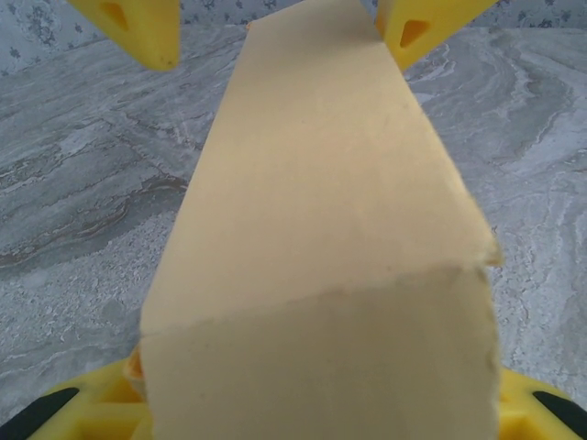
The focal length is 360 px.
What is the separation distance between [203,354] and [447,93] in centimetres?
34.1

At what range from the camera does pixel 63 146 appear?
29.9cm

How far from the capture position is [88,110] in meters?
0.351

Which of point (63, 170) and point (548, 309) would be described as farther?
point (63, 170)

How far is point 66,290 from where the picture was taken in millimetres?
183

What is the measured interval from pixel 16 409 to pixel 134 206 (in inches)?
4.83

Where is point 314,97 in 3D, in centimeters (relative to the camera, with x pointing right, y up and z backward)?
(0.3, 2.2, -6.5)

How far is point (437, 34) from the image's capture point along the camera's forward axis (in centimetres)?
7.6

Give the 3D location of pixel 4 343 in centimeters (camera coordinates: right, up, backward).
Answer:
(-13.4, -5.6, -16.2)

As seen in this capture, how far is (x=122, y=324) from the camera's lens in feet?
0.542

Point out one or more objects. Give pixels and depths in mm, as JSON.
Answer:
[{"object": "paper box", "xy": [321, 238], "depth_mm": 41}]

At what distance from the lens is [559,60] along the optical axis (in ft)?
1.176

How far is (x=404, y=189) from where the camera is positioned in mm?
43

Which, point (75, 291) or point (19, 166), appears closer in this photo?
point (75, 291)

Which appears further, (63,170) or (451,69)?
(451,69)

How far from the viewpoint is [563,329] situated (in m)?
0.147

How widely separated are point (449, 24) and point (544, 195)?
0.178 m

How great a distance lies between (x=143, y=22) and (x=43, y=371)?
149 mm
